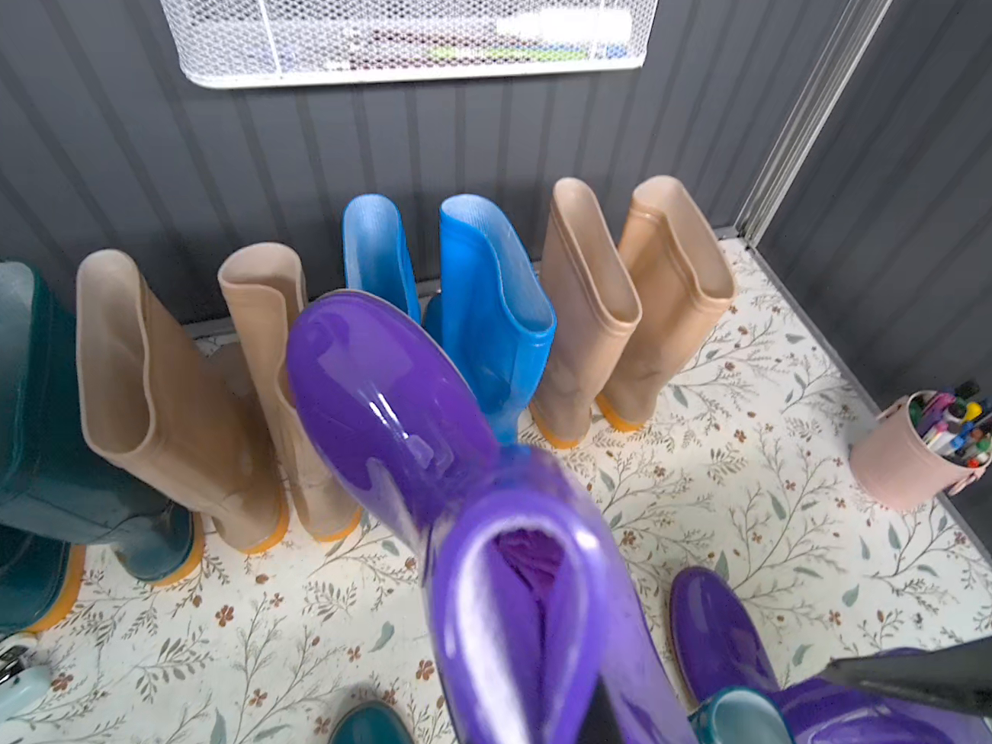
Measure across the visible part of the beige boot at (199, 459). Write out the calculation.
Actual size ~ 26.6 cm
Endpoints: (77, 312), (271, 546)
Size in pixels = sqrt((271 - 77)**2 + (546 - 312)**2) = 304 px
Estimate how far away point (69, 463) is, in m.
0.321
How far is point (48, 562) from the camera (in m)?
0.450
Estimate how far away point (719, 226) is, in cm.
94.8
